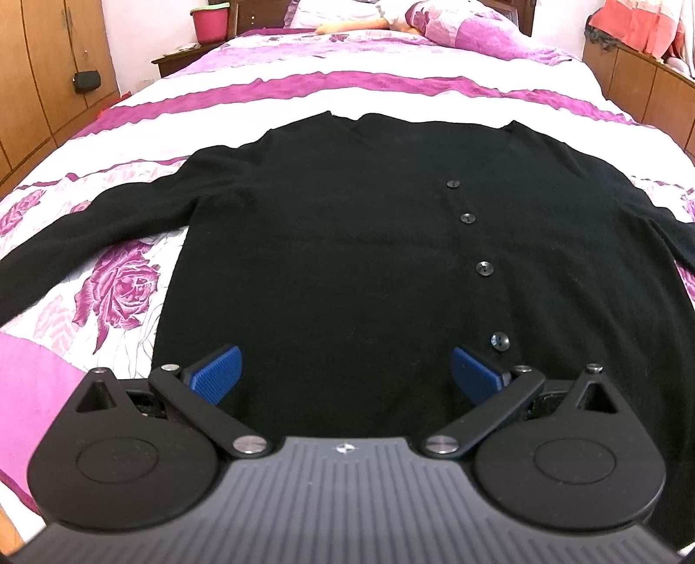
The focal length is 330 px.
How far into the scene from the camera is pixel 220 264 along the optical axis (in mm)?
214

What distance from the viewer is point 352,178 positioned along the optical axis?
0.285 m

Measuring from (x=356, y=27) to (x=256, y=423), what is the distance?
1.596 m

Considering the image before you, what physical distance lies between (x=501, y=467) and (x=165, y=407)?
0.090 metres

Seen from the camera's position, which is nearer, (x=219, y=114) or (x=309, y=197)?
(x=309, y=197)

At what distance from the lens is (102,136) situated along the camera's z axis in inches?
18.99

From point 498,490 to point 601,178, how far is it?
15.96 inches

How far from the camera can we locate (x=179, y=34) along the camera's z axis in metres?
1.559

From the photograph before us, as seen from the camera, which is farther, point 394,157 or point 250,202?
point 394,157

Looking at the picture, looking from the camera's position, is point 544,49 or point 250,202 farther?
point 544,49

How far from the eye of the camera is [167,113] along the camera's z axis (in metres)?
0.514

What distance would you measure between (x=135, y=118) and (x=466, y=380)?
0.746 metres

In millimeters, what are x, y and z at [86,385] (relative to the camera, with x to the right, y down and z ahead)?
(-79, 34, 70)

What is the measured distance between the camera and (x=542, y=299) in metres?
0.187

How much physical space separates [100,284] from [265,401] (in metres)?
0.173

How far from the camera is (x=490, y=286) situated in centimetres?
19.7

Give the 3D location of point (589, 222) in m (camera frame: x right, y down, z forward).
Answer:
(0.228, -0.047, 0.241)

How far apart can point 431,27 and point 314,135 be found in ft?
3.181

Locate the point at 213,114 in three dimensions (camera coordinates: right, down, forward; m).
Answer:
(-0.209, -0.247, 0.433)

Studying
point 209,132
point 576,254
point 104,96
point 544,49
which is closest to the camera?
point 576,254

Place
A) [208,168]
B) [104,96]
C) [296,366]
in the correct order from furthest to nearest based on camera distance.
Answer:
1. [104,96]
2. [208,168]
3. [296,366]

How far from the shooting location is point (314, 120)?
0.371m

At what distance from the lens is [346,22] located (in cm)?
119.5
